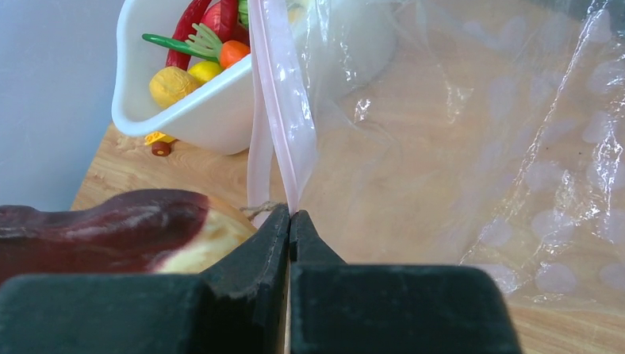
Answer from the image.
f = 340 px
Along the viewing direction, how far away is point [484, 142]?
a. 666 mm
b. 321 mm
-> b
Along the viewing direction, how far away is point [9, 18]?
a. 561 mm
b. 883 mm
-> a
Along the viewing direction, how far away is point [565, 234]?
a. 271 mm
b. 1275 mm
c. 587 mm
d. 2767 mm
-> a
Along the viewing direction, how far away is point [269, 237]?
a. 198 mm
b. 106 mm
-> b
